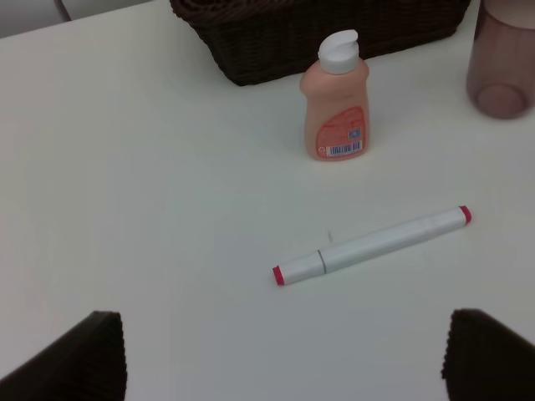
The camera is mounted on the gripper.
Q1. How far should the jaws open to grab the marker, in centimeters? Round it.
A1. Roughly 2 centimetres.

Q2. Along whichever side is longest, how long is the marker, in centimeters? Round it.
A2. Estimated 16 centimetres.

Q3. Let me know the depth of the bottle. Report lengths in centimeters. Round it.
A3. That's 40 centimetres.

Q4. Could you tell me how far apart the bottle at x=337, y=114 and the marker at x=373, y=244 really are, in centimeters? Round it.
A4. ~11 centimetres

